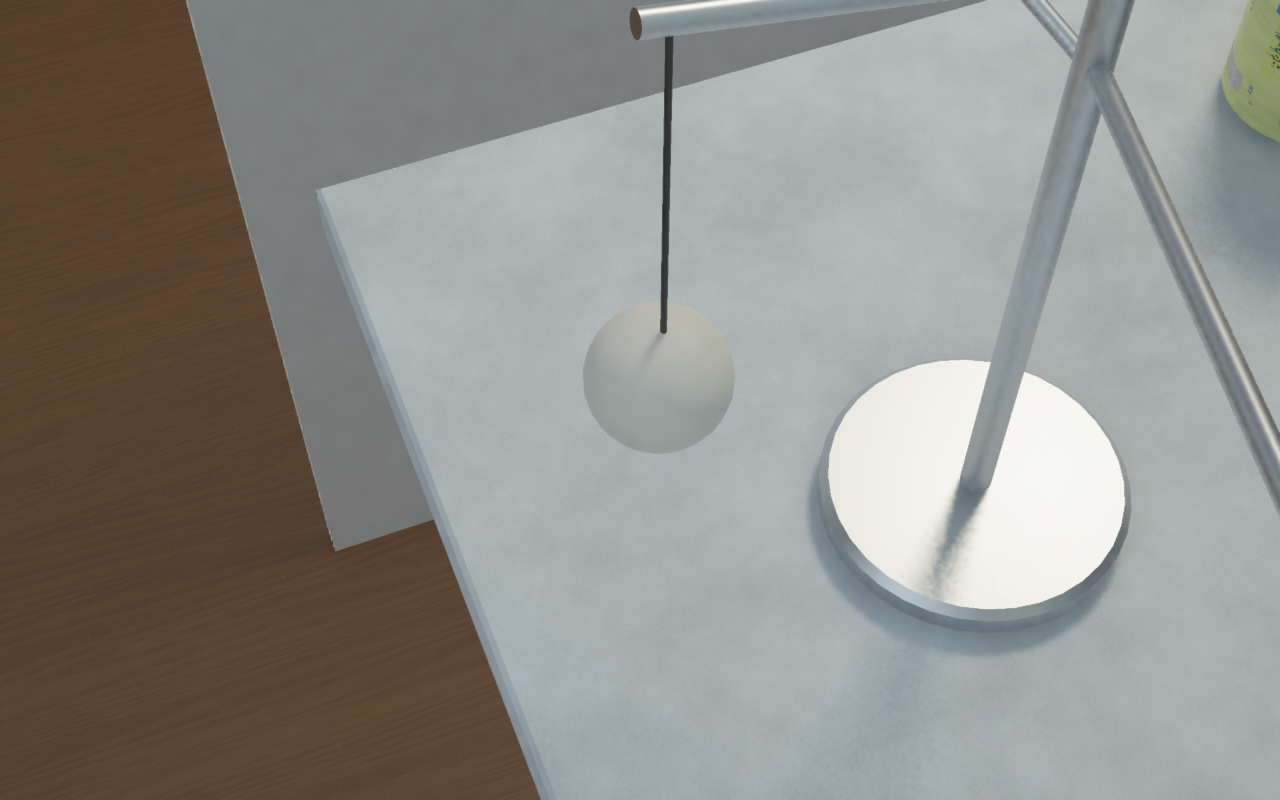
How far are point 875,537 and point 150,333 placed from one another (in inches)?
48.63

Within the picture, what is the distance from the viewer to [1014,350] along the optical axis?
1.843ft

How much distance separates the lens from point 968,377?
2.155 feet

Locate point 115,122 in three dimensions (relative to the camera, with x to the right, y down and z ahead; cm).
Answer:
(-54.1, -28.6, 187.9)

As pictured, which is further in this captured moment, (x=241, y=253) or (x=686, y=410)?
(x=241, y=253)

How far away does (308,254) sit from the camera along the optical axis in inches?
50.20

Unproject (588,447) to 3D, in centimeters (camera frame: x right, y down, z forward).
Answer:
(-1.9, 1.7, 65.6)

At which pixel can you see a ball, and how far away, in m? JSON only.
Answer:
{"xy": [658, 378], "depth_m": 0.491}

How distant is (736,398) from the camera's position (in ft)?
2.19

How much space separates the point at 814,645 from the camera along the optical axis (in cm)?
61.1

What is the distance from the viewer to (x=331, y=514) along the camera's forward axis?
1540 mm

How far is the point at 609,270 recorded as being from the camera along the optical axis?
0.70 meters

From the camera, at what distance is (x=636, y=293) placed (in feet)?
2.29

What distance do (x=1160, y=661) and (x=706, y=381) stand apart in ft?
0.70

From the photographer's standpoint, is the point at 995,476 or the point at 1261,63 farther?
the point at 1261,63

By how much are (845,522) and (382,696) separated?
95.2 centimetres

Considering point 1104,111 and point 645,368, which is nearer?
point 1104,111

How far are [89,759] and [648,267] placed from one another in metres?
0.96
